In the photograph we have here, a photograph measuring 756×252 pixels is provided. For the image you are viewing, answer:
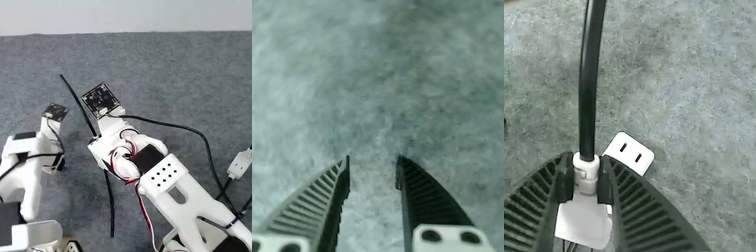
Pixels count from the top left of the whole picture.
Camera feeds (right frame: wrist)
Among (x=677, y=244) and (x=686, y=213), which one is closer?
(x=677, y=244)

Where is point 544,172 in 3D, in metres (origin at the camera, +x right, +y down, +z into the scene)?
(-0.030, 0.016, 0.110)

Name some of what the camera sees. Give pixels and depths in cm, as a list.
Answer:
- white two-prong plug (583, 219): 12.5 cm
- white outlet socket (629, 153): 21.2 cm

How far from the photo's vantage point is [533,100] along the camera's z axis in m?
0.236

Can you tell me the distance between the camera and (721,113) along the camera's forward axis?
242 millimetres

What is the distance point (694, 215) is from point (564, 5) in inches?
7.48

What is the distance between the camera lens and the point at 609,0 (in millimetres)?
258

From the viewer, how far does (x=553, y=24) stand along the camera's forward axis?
250 millimetres

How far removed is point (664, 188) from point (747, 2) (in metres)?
0.166

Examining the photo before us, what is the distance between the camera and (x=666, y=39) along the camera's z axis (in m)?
0.253

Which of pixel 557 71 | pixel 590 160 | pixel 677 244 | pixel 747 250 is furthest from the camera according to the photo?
pixel 557 71

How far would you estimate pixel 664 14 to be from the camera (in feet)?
0.846

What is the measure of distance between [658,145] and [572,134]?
0.208ft

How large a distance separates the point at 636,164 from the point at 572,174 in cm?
9.9

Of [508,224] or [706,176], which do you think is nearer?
[508,224]

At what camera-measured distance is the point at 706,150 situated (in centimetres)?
23.5

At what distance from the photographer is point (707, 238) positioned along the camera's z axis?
0.223 metres

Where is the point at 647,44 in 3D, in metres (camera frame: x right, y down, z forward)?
(0.014, -0.065, 0.251)
